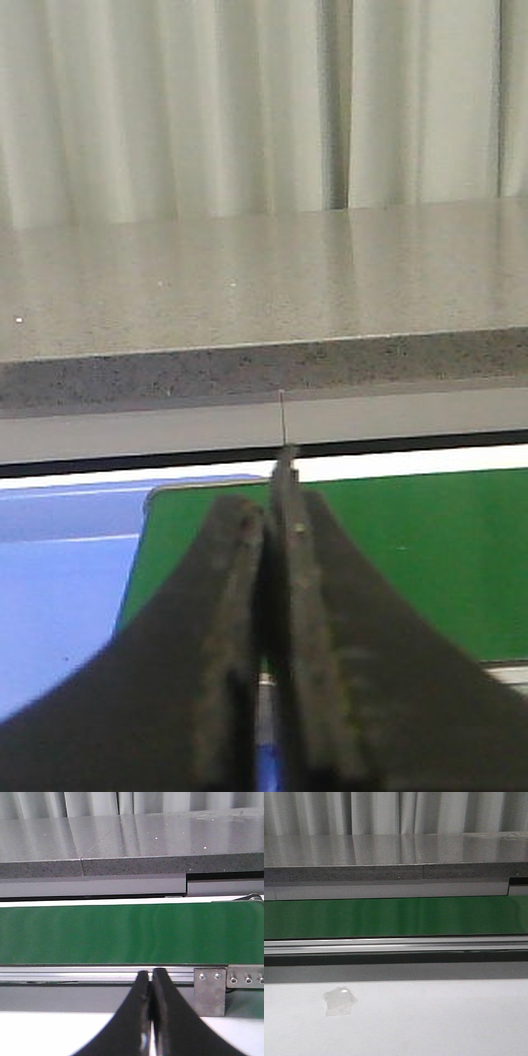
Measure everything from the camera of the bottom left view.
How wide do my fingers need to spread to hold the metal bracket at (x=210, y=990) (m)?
about 0.034 m
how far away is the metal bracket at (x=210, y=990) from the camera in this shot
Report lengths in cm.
about 30.1 cm
